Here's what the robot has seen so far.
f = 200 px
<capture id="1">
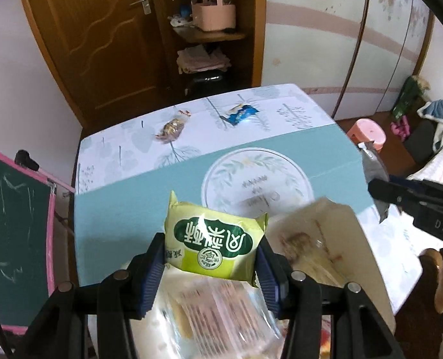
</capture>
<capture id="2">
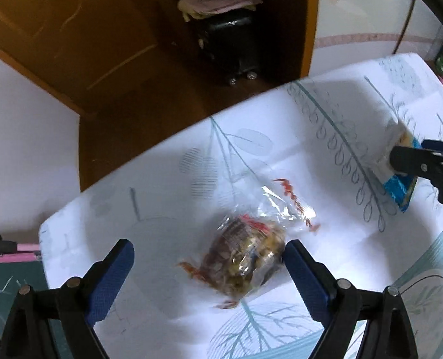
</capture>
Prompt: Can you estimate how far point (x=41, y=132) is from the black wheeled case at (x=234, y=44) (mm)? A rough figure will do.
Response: 1038 mm

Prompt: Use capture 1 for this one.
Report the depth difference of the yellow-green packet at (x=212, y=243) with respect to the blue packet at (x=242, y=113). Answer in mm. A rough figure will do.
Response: -329 mm

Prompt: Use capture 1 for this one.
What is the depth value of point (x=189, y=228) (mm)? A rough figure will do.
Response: 96 mm

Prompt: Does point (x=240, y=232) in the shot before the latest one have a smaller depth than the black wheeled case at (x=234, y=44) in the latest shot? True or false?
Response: True

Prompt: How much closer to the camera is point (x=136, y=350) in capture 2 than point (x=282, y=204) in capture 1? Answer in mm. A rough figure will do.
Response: 207 mm

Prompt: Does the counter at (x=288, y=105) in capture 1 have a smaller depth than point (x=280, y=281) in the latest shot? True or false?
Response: False

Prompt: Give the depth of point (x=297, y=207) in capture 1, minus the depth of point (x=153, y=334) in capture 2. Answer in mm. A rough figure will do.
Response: 199 mm

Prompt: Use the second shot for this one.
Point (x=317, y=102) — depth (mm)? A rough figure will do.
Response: 148 mm

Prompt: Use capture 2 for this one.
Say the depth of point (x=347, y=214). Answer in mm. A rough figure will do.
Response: 121 mm

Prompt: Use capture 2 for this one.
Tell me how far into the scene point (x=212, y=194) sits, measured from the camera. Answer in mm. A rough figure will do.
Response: 143 mm

